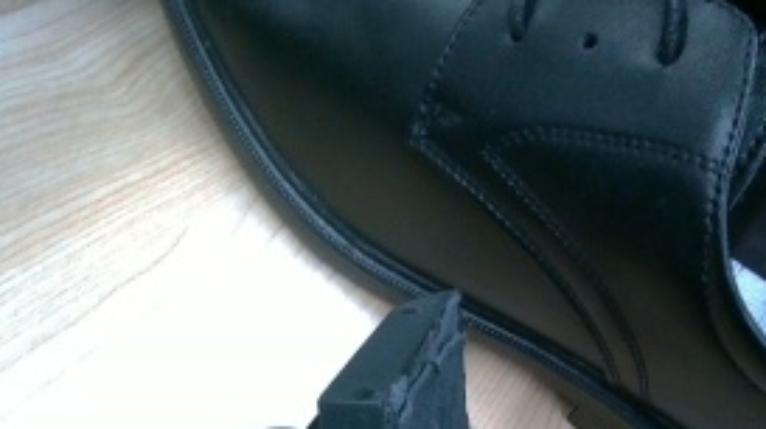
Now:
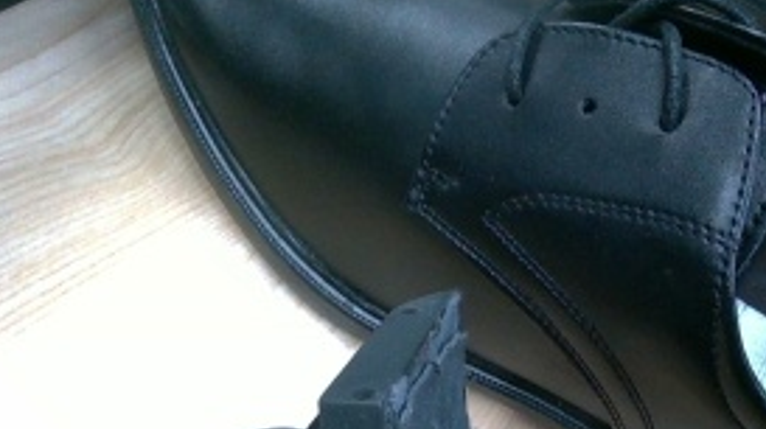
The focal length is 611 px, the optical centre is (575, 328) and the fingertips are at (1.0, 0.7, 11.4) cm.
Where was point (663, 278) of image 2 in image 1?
[657, 208]
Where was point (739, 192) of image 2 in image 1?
[733, 122]
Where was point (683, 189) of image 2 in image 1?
[679, 119]
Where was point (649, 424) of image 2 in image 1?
[641, 365]
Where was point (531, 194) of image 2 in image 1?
[531, 128]
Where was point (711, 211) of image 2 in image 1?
[705, 140]
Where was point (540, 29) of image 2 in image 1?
out of view
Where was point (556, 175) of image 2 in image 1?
[556, 108]
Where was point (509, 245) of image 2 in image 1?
[507, 179]
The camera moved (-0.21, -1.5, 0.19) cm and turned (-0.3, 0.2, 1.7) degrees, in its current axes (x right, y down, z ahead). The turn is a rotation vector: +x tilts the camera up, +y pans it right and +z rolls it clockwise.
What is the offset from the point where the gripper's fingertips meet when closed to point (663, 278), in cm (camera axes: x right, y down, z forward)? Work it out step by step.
Same point in image 1: (657, 208)
Lens distortion: small
With the camera's turn undone = (657, 208) rotated by (0.3, -0.2, -1.7) degrees = (651, 202)
Disparity in y = 202 - 278 = -76 px
Pixels from centre = 202 - 328 = -126 px
Depth = (focal length * move down - pixels from centre * move ahead) / disparity = (611 * (-1.5) - (-126) * 0.19) / (-76) = (-916.5 - (-23.94)) / (-76) = -892.56 / (-76) = 11.7 cm
Right of the camera = (x - centre x) * depth / focal length = (663 - 575) * 11.7 / 611 = 1.7 cm
Down from the camera = (y - centre y) * depth / focal length = (278 - 328) * 11.7 / 611 = -1.0 cm
Offset = (right, down, depth) - fingertips = (1.7, -1.0, 11.7) - (1.0, 0.7, 11.4) = (0.7, -1.7, 0.3) cm
Would closing now pinch that exact spot? maybe
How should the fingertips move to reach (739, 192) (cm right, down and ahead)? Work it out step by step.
Same point in image 1: (733, 122)
Lens distortion: small
With the camera's turn undone = (733, 122) rotated by (0.3, -0.2, -1.7) degrees = (725, 114)
Disparity in y = 114 - 192 = -78 px
Pixels from centre = 114 - 328 = -214 px
Depth = (focal length * move down - pixels from centre * move ahead) / disparity = (611 * (-1.5) - (-214) * 0.19) / (-78) = (-916.5 - (-40.66)) / (-78) = -875.84 / (-78) = 11.2 cm
Right of the camera = (x - centre x) * depth / focal length = (739 - 575) * 11.2 / 611 = 3.0 cm
Down from the camera = (y - centre y) * depth / focal length = (192 - 328) * 11.2 / 611 = -2.5 cm
Offset = (right, down, depth) - fingertips = (3.0, -2.5, 11.2) - (1.0, 0.7, 11.4) = (2.0, -3.2, -0.2) cm
Would closing now pinch that exact spot? no
